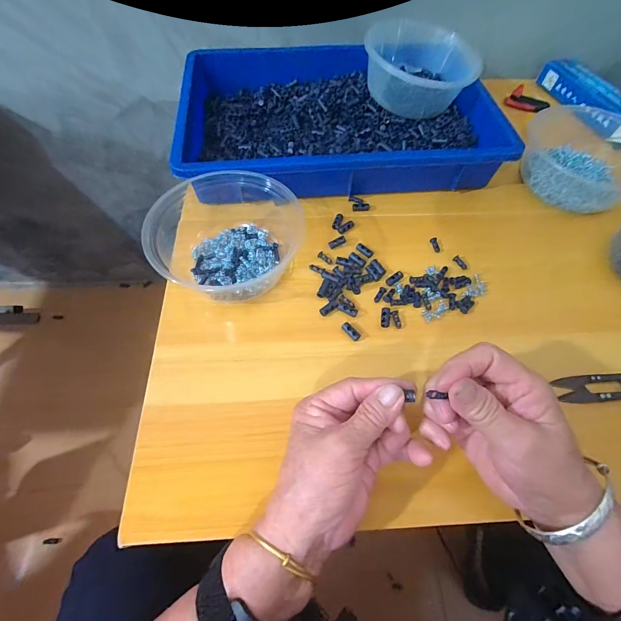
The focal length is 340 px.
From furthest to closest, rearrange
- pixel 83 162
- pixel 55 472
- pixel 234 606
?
pixel 55 472 > pixel 83 162 > pixel 234 606

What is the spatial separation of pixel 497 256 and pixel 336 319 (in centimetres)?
18.8

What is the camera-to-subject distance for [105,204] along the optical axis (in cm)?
72.8

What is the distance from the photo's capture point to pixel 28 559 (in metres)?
0.634

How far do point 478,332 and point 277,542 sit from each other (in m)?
0.237

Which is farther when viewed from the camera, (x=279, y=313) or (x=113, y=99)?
(x=113, y=99)

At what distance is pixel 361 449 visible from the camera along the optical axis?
0.200 m

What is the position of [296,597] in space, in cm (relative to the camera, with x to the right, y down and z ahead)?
(-0.8, 16.5, 19.5)

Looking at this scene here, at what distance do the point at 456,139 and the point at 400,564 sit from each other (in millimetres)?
729

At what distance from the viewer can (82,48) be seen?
50.3 cm

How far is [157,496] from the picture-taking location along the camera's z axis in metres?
0.249

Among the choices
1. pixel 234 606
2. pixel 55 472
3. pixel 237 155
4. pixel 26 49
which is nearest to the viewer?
pixel 234 606

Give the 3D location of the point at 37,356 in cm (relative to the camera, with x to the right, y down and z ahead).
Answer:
(-65.3, 11.0, 81.1)

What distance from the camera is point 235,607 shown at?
18.3 cm

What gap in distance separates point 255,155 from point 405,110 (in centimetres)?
21.2

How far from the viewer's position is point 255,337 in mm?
316

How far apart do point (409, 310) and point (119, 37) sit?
0.569 meters

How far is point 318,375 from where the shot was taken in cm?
29.8

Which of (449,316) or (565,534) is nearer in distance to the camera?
(565,534)

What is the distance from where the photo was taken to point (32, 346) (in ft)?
2.750

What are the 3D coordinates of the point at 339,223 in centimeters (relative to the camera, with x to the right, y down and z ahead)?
(3.2, -9.5, 37.2)

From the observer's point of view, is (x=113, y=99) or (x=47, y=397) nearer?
(x=113, y=99)

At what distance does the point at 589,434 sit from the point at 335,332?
8.67 inches
